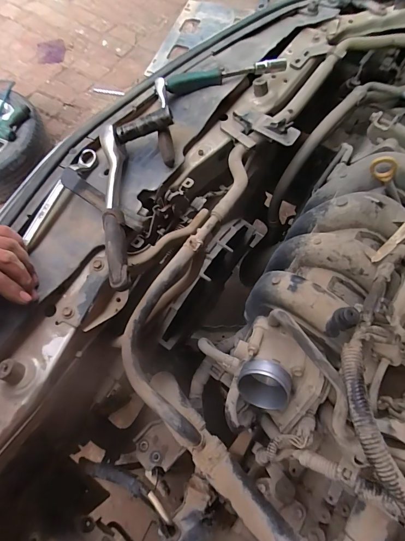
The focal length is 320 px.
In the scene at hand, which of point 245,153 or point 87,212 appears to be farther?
point 245,153

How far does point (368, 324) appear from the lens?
341mm

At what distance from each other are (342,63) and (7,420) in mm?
822

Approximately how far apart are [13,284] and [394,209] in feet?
1.570

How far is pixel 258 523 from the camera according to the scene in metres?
0.391

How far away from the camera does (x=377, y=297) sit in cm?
35.5

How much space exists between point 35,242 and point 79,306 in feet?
0.345

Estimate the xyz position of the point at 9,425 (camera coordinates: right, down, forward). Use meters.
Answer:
(-0.204, 0.163, 0.342)

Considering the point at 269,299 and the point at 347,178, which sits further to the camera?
the point at 347,178

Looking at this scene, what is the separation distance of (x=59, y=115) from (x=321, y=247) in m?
1.717

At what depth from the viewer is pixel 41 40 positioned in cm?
181.8

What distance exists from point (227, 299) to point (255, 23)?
100.1cm

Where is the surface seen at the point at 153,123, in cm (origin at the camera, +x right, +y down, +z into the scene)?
(-6.6, -19.6, 43.4)

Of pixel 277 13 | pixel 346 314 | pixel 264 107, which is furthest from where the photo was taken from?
pixel 277 13

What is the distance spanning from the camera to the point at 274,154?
0.646 metres

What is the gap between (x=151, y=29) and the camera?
1.898 m

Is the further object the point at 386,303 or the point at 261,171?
the point at 261,171

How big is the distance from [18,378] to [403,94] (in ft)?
2.603

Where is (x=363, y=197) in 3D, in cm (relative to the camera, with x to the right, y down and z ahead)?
(22.6, -10.3, 45.4)

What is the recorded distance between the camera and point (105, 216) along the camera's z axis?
0.388m

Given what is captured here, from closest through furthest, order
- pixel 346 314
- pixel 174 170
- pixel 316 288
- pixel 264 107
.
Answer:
pixel 346 314, pixel 316 288, pixel 174 170, pixel 264 107

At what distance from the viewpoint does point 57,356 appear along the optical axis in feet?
1.217

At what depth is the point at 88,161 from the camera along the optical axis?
0.458 meters
